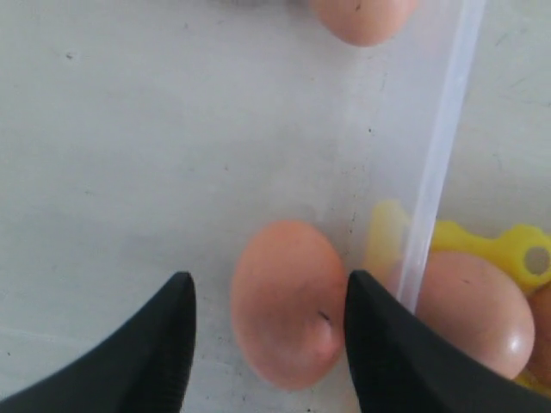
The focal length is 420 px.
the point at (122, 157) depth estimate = 17.4 centimetres.
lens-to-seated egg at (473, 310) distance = 11.9 centimetres.
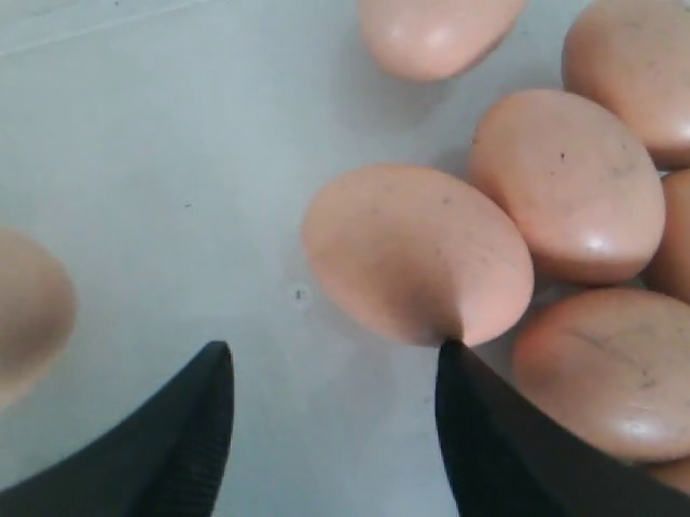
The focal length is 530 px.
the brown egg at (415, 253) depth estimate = 11.6 centimetres.
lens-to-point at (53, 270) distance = 14.0 centimetres.
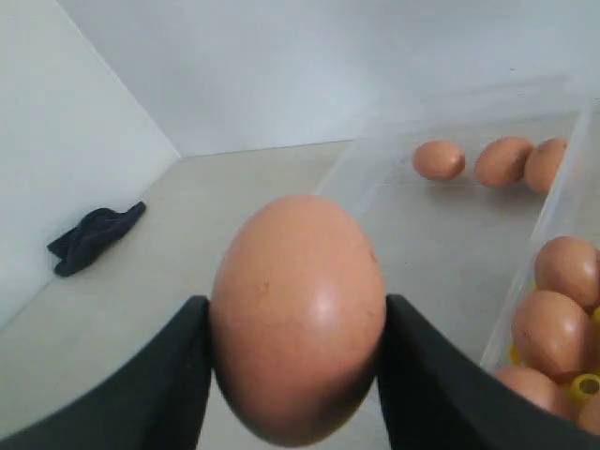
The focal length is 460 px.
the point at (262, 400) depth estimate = 9.3 centimetres.
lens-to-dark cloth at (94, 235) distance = 88.9 centimetres.
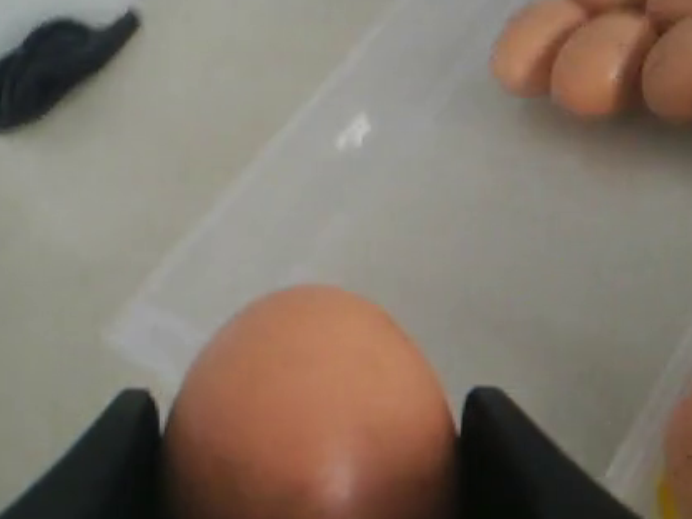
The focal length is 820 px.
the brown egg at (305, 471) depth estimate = 9.5 centimetres.
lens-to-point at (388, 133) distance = 47.9 centimetres.
